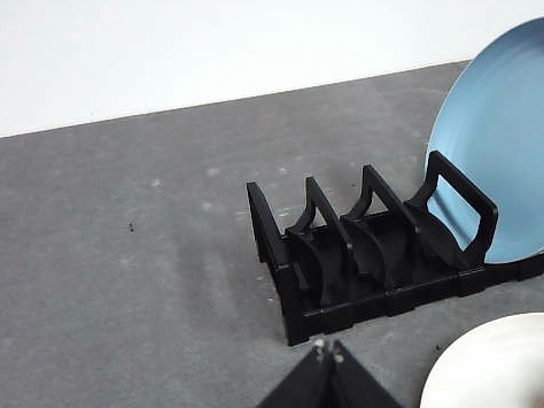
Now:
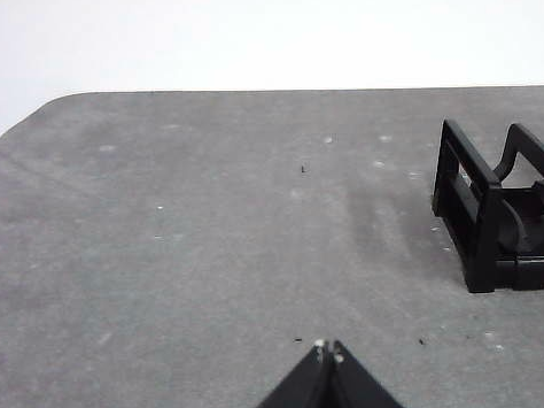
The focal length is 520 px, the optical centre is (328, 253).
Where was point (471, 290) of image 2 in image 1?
[289, 343]
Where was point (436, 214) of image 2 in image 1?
[261, 260]
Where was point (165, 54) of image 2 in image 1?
out of view
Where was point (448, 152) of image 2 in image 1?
[255, 210]
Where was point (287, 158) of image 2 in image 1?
[115, 214]
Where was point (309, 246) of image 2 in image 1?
[141, 324]
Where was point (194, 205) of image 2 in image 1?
[21, 296]
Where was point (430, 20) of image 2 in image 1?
[241, 32]
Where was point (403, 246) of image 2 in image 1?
[230, 305]
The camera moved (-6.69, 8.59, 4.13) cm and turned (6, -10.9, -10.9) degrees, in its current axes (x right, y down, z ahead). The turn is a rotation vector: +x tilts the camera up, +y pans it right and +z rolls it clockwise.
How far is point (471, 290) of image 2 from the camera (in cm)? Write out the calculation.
In image 1: (289, 343)
Lens distortion: small
Corrected for the turn = (289, 343) rotated by (-6, 10.9, 10.9) degrees = (366, 400)
Parallax in y = 400 - 290 = 110 px
Pixels from centre = 400 - 253 = 147 px
Depth = (focal length * move down - pixels from centre * move ahead) / parallax = (520 * 8.59 - 147 * 4.13) / 110 = (4466.8 - 607.11) / 110 = 3859.69 / 110 = 35.1 cm
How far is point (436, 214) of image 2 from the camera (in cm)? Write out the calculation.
In image 1: (261, 260)
Lens distortion: small
Corrected for the turn = (261, 260) rotated by (-6, 10.9, 10.9) degrees = (354, 311)
Parallax in y = 311 - 214 = 97 px
Pixels from centre = 311 - 253 = 58 px
Depth = (focal length * move down - pixels from centre * move ahead) / parallax = (520 * 8.59 - 58 * 4.13) / 97 = (4466.8 - 239.54) / 97 = 4227.26 / 97 = 43.6 cm
